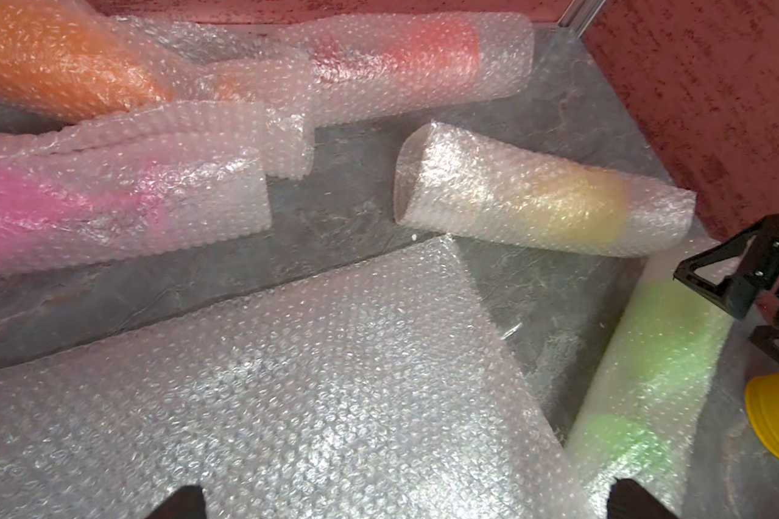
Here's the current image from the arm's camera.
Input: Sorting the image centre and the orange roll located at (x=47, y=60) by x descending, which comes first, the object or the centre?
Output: The centre
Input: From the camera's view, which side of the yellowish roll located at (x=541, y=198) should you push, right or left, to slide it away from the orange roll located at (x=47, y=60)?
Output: Left
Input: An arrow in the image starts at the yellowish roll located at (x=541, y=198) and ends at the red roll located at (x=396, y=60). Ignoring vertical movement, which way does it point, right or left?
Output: Left
